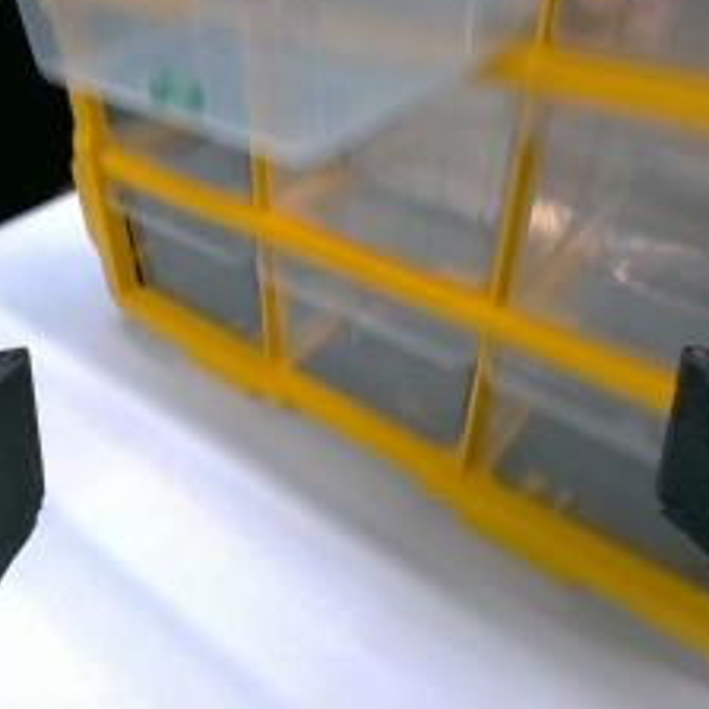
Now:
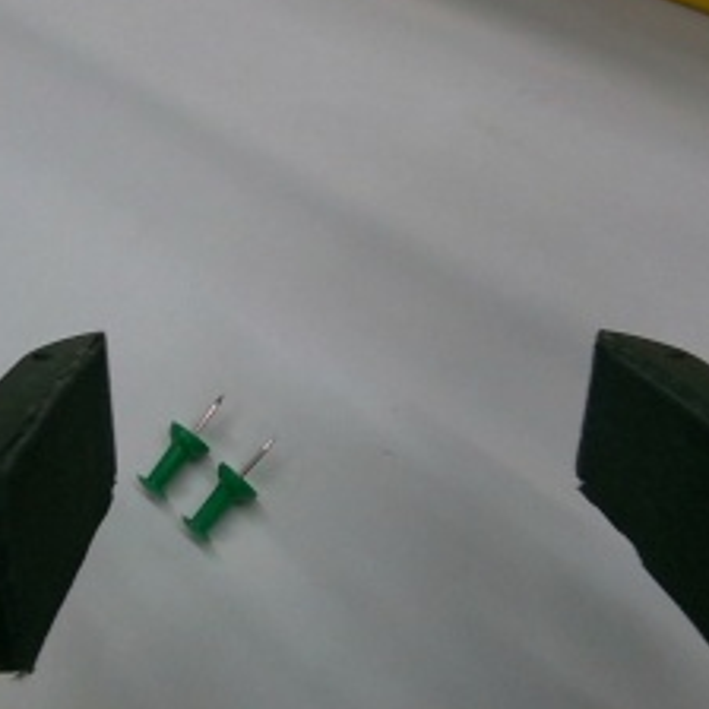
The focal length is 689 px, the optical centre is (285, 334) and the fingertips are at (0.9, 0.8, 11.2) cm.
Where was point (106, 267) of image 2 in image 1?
out of view
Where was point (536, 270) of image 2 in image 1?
out of view
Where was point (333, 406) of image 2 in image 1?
out of view
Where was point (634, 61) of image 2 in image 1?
[459, 586]
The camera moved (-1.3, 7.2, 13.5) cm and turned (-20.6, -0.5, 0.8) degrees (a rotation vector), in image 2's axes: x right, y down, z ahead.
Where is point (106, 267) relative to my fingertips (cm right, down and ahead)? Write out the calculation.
In image 1: out of view, so can't triangulate
Estimated depth ≈ 15.6 cm
Right of the camera = (x − centre x) × depth ÷ focal length = (106 − 285) × 15.6 ÷ 689 = -4.1 cm
Down from the camera = (y − centre y) × depth ÷ focal length = (267 − 334) × 15.6 ÷ 689 = -1.5 cm
From the fingertips = (right, down, depth) − fingertips = (-4.1, -1.5, 15.6) − (0.9, 0.8, 11.2) = (-5.0, -2.3, 4.4) cm
Between the fingers? no
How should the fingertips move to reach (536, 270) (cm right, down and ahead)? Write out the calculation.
In image 1: out of view, so can't triangulate
Estimated depth ≈ 14.8 cm
Right of the camera = (x − centre x) × depth ÷ focal length = (536 − 285) × 14.8 ÷ 689 = 5.4 cm
Down from the camera = (y − centre y) × depth ÷ focal length = (270 − 334) × 14.8 ÷ 689 = -1.4 cm
From the fingertips = (right, down, depth) − fingertips = (5.4, -1.4, 14.8) − (0.9, 0.8, 11.2) = (4.5, -2.2, 3.6) cm
Between the fingers? no
